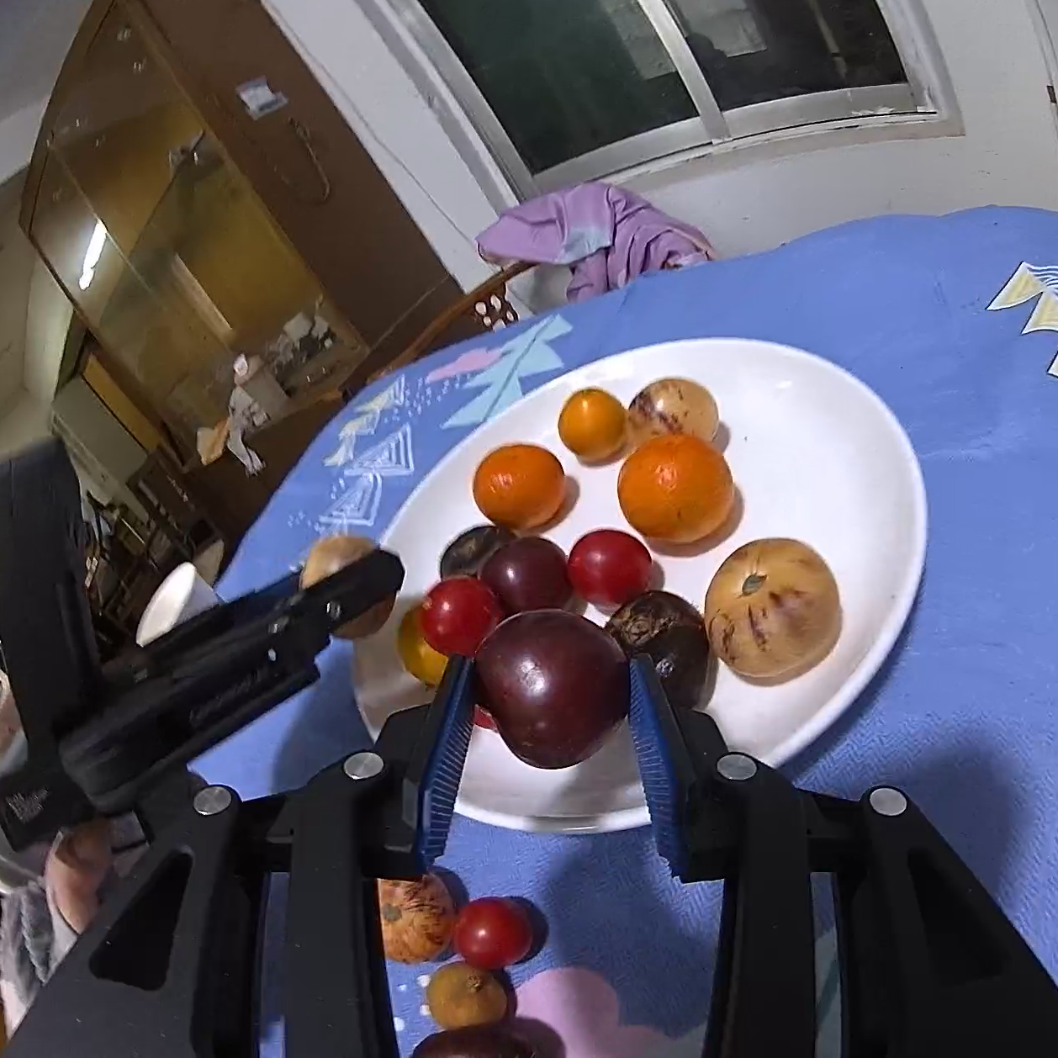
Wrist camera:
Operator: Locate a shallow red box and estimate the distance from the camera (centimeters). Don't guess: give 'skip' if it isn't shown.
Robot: skip
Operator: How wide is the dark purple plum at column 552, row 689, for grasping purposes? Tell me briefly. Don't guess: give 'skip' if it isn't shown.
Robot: The physical width of the dark purple plum at column 552, row 689 comes out to 3.7cm.
